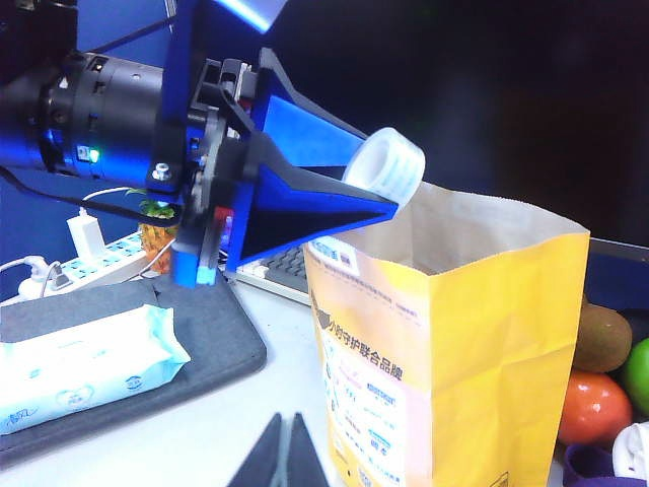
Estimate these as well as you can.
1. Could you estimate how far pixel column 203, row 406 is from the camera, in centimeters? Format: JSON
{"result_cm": 52.5}
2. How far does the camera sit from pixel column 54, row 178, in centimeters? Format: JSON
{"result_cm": 75.8}
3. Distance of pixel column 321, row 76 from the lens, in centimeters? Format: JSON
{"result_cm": 54.5}
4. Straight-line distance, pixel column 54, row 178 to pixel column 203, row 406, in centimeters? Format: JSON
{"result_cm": 48.3}
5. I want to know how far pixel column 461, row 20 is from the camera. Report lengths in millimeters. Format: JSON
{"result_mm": 435}
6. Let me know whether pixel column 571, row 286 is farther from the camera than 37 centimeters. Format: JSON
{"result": false}
